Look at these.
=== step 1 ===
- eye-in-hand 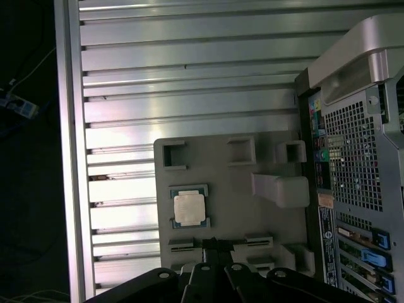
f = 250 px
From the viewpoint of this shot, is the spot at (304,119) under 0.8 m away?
Yes.
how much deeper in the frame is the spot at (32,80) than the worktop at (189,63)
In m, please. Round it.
0.77 m.
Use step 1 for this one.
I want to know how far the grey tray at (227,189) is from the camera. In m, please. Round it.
0.37 m.
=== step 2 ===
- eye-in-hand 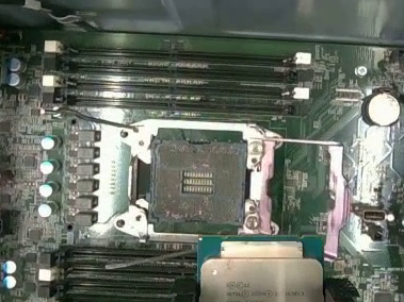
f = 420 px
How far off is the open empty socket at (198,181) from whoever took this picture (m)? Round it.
0.27 m.
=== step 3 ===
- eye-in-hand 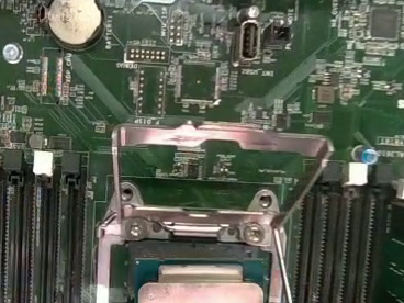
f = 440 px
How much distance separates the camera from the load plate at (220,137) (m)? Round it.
0.18 m.
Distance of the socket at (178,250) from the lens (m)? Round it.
0.15 m.
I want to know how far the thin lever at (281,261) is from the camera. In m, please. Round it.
0.18 m.
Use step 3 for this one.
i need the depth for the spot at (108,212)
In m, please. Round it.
0.17 m.
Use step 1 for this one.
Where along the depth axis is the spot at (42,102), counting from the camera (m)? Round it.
1.15 m.
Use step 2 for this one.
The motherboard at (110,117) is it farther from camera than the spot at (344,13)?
Yes.
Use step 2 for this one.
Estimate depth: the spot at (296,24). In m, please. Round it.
0.23 m.
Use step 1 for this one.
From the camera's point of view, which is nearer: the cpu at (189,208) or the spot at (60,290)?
The cpu at (189,208).
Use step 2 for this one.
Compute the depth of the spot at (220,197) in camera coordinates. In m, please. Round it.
0.26 m.
